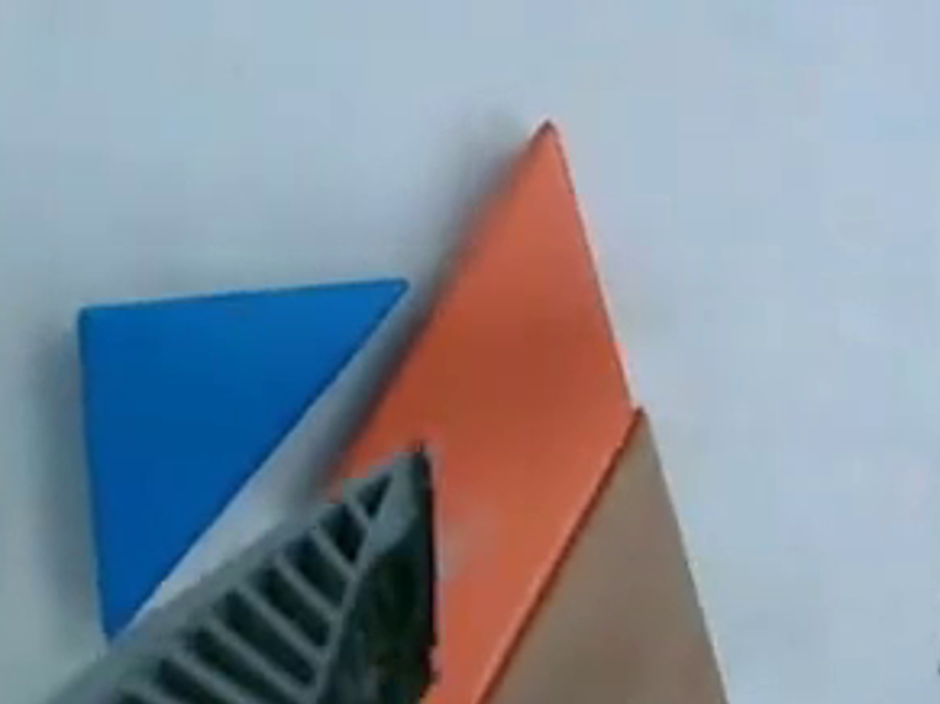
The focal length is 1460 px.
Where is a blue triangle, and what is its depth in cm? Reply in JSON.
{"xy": [188, 408], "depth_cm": 14.6}
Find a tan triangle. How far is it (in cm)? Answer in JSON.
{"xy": [602, 670], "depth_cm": 15.0}
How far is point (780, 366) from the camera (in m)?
0.166
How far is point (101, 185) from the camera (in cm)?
15.4
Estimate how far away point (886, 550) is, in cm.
16.6
